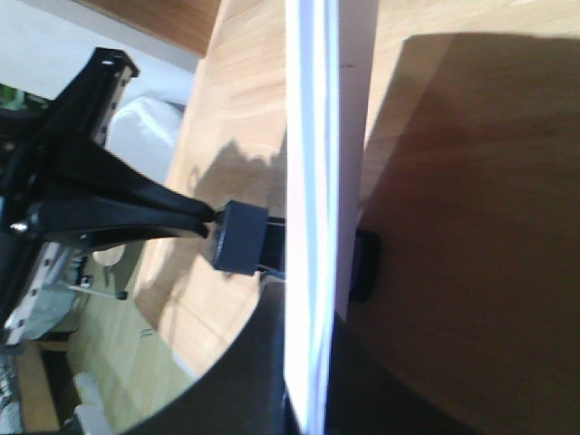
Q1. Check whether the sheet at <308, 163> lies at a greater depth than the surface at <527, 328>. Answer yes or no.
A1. no

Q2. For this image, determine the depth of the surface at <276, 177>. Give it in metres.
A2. 0.336m

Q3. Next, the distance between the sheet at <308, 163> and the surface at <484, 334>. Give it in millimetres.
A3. 140mm

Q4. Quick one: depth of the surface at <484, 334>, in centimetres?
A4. 18.2cm

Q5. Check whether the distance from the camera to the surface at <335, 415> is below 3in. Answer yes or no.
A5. yes

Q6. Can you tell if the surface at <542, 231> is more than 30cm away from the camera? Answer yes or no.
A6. no

